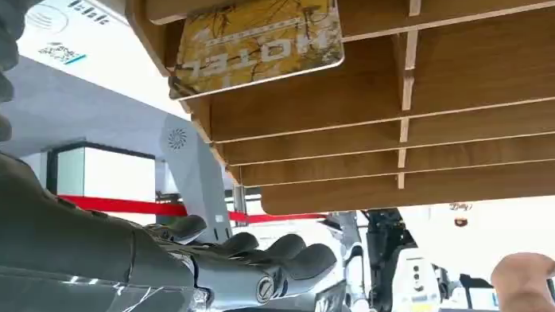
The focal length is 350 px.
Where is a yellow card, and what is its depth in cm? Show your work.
Position in the image: (258, 37)
Edge pixels: (175, 57), (339, 20)
Span in pixels = sqrt((339 - 175)**2 + (57 - 20)**2) = 168 px
Real span ~ 5.5 cm
Distance = focal length * real span / span in pixels = 350 * 5.5 / 168 = 11.5 cm
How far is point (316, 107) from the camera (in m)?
0.176
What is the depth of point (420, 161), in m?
0.197
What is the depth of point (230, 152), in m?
0.209
